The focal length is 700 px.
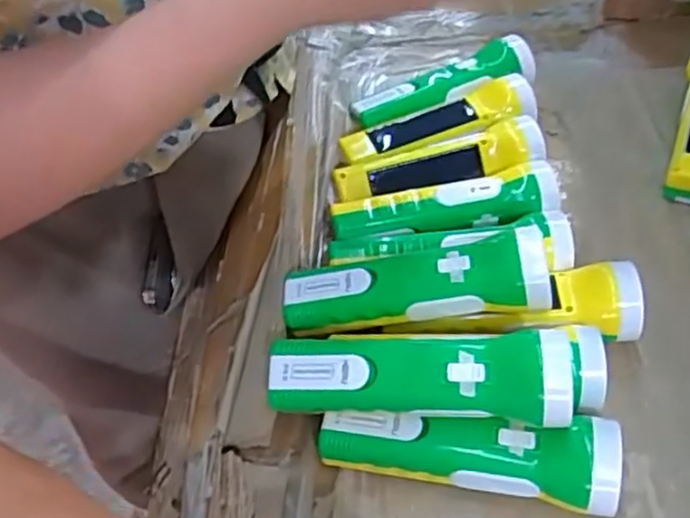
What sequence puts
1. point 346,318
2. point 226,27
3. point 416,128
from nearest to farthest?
1. point 226,27
2. point 346,318
3. point 416,128

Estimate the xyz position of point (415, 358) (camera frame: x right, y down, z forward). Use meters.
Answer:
(0.039, 0.055, 0.389)

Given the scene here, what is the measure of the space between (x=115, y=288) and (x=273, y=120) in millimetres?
178

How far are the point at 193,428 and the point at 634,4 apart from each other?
580mm

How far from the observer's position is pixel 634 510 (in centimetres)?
40.2

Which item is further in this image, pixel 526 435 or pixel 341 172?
pixel 341 172

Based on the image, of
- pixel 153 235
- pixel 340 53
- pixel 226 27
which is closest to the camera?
pixel 226 27

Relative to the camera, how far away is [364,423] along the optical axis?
1.343ft

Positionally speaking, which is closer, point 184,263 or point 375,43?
point 184,263

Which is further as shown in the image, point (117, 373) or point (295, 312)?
point (117, 373)

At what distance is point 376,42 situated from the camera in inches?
28.20

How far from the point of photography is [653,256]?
538mm

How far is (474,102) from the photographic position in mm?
593

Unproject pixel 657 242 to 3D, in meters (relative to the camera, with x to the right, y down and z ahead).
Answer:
(0.243, -0.013, 0.545)

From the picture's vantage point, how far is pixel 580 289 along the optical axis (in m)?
0.458

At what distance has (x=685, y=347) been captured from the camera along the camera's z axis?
1.565ft

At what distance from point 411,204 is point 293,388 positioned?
184 mm

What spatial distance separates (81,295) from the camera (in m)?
0.501

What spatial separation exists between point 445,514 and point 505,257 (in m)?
0.155

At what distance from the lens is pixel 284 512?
15.91 inches

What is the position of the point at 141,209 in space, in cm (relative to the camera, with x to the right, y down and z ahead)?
(-14.5, -3.5, 50.2)

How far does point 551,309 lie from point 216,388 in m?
0.218

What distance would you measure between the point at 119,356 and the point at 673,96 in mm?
525
